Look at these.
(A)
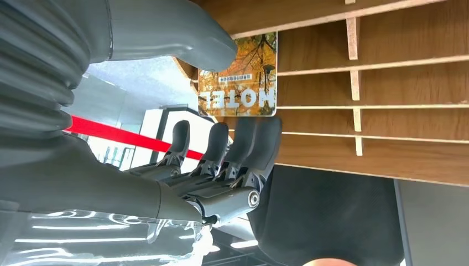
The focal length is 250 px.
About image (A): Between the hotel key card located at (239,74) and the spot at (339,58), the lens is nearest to the spot at (339,58).
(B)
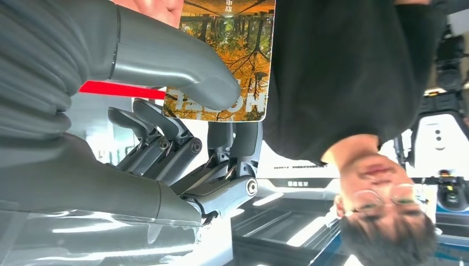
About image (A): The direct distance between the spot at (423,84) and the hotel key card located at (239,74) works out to 3.6 inches.
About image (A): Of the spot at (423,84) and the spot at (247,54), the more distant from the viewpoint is the spot at (247,54).
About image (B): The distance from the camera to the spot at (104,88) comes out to 28.7 inches.
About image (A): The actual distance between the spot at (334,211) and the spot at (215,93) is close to 16.0 inches.
